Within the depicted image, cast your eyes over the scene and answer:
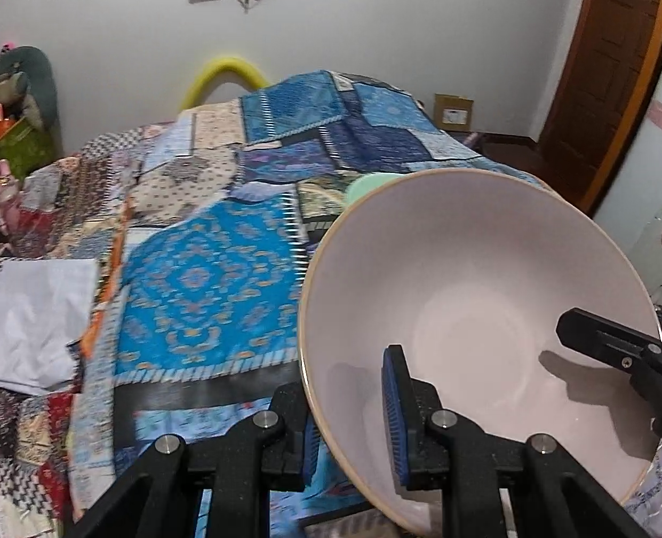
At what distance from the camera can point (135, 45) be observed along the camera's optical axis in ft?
3.36

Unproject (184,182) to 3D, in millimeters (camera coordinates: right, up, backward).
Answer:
(-286, 166, -576)

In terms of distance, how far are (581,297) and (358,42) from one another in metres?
1.66

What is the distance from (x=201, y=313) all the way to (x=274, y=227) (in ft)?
0.48

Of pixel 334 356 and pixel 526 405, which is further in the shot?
pixel 526 405

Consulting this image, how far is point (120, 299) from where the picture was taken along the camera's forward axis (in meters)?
0.34

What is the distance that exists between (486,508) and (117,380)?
1.062 feet

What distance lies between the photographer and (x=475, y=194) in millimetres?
131

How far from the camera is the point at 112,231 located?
59.8 cm

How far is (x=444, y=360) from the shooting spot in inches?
5.08

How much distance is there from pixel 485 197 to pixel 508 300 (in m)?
0.05

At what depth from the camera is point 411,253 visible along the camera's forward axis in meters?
0.13

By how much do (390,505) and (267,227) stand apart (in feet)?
1.22

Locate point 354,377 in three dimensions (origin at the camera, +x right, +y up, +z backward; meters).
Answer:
(0.007, -0.035, -0.102)

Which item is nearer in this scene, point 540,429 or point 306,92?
point 540,429

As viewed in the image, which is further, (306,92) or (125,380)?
(306,92)

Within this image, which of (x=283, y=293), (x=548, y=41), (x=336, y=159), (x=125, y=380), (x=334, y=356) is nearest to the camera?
(x=334, y=356)

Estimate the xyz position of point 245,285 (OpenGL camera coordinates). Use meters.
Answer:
(-0.094, -0.018, -0.348)

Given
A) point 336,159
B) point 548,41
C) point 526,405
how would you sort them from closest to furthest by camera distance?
point 526,405 < point 336,159 < point 548,41

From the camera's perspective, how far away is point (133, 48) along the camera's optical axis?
3.378 ft

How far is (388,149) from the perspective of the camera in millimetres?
609

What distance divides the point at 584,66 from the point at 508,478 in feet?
7.94

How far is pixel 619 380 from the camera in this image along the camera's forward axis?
0.10 meters
